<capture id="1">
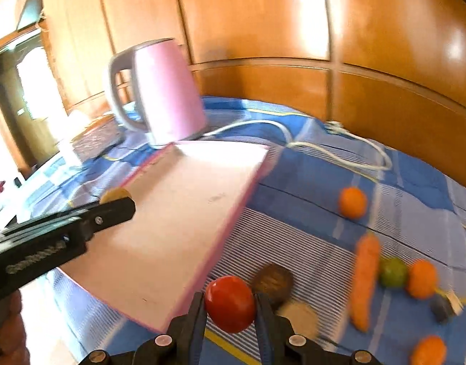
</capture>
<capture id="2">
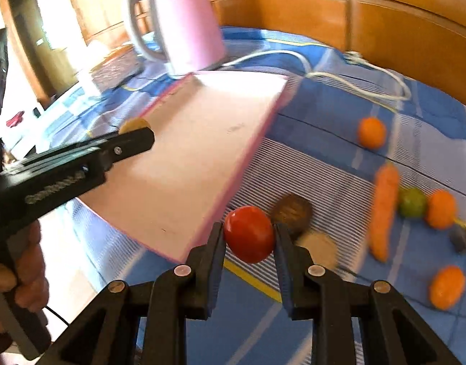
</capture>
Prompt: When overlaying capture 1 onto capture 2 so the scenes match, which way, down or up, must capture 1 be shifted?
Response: up

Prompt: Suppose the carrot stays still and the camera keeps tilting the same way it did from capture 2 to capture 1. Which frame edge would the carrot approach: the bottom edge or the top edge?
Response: the bottom edge

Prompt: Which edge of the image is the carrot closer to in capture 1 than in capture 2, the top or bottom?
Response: bottom

